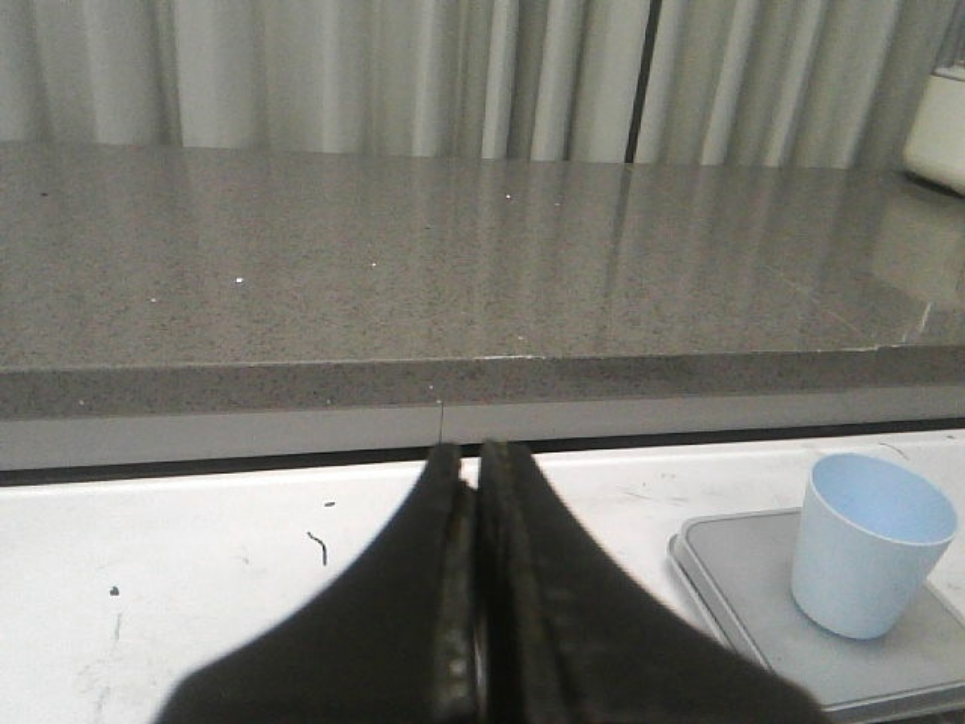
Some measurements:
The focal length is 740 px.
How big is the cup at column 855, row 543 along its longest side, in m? 0.100 m
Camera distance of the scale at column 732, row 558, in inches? 18.5 in
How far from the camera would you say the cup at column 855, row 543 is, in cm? 38.3 cm
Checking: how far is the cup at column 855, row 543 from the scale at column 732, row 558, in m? 0.099 m
